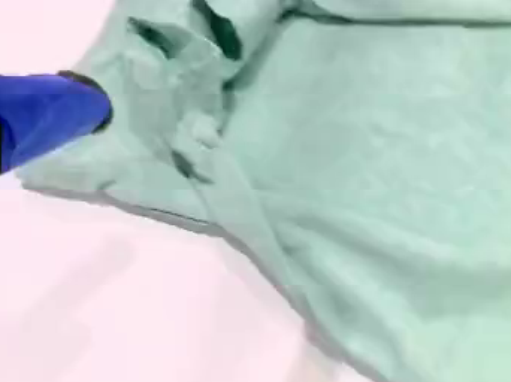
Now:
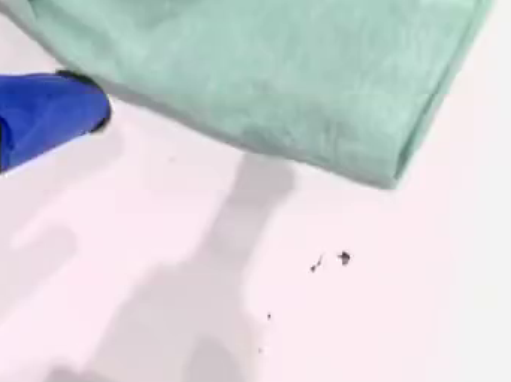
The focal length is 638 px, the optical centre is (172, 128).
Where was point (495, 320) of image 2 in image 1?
out of view
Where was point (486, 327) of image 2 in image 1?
out of view
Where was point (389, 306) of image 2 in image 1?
out of view
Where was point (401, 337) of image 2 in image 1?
out of view
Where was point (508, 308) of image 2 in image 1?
out of view
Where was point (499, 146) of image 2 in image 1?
out of view
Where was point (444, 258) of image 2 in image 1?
out of view
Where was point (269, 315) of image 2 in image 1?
out of view
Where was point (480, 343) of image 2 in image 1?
out of view
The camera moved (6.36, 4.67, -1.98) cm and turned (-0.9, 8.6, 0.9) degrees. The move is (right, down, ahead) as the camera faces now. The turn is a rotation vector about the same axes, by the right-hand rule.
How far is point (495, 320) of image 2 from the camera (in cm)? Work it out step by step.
Same point in image 1: out of view, so can't triangulate
Depth ≈ 13.6 cm
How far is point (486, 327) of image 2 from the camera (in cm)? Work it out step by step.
Same point in image 1: out of view, so can't triangulate
Depth ≈ 13.6 cm
